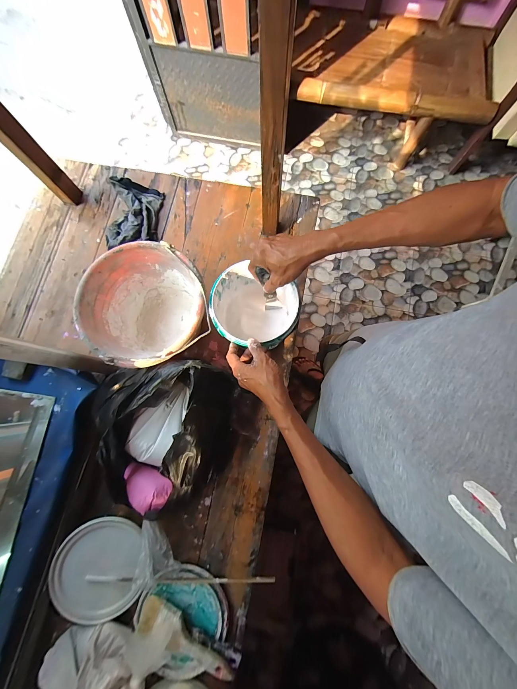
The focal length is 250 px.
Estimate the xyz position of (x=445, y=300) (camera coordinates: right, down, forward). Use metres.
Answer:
(1.041, -0.245, 1.390)

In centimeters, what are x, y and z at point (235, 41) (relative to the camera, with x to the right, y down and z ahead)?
(-11.2, -146.3, 120.6)

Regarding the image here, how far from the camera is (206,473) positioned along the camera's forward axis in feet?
1.743

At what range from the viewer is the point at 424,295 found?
1.430 meters

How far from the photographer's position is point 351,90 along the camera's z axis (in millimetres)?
1278

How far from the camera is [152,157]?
1725 mm

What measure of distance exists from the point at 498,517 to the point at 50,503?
0.699 m

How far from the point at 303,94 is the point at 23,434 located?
80.23 inches

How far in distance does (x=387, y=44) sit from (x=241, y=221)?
1.698 m

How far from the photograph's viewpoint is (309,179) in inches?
62.19

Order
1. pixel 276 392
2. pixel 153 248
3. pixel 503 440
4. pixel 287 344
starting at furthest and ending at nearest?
pixel 287 344 > pixel 153 248 > pixel 276 392 > pixel 503 440

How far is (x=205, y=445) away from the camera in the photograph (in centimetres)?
55.2

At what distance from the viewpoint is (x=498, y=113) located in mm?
1255

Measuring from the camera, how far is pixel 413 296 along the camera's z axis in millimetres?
1421

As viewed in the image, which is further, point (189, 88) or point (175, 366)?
point (189, 88)

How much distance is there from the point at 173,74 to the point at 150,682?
7.332 feet

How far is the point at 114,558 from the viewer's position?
1.690ft

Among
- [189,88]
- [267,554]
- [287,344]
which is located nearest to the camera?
[287,344]

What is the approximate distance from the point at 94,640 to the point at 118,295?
0.691 m

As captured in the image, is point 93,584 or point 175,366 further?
point 93,584

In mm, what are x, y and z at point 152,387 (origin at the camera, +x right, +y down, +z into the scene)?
(-194, 78, 456)

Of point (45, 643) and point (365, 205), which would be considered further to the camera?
point (365, 205)

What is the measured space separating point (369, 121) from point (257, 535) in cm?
233.0
